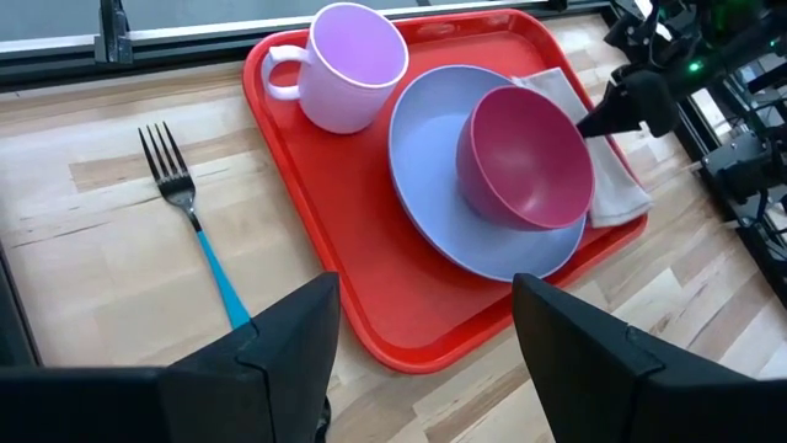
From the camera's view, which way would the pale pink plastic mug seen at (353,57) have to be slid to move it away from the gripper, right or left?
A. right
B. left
B. left
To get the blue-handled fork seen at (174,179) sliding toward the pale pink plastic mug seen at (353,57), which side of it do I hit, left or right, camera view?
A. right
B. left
B. left
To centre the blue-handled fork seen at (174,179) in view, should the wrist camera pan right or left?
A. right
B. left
B. left
